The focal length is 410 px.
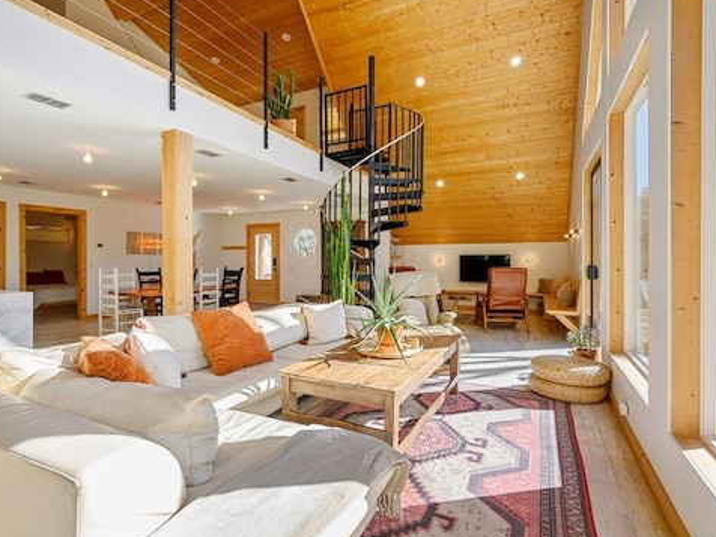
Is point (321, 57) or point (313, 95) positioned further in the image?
point (313, 95)

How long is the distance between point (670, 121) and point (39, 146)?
16.7 ft

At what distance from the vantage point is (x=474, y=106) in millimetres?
6360

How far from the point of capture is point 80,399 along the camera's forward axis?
1.39 meters

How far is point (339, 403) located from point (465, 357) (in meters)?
2.27

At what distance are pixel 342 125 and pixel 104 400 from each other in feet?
22.2

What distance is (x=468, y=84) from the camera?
6.17m

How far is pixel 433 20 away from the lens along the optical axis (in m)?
5.65

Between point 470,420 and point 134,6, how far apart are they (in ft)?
24.1

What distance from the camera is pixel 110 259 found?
769 centimetres

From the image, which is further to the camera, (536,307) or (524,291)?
(536,307)

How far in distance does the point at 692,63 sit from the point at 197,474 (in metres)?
2.49

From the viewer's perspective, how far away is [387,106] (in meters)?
6.41

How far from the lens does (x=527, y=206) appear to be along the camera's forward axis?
793 centimetres

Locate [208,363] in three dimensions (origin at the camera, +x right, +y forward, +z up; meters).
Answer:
(-1.08, 2.90, -0.68)

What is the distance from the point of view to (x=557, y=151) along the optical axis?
6.67m

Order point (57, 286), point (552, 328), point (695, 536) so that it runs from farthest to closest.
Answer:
point (57, 286) > point (552, 328) > point (695, 536)

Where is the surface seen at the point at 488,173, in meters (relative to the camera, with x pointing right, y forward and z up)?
(2.27, 7.31, 1.67)

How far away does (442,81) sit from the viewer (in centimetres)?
623

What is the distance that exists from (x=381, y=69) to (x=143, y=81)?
421cm

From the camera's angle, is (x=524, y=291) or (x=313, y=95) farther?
(x=313, y=95)

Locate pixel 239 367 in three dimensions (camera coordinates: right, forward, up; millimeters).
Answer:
(-836, 2853, -696)

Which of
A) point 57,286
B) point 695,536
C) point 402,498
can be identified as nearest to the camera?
point 695,536
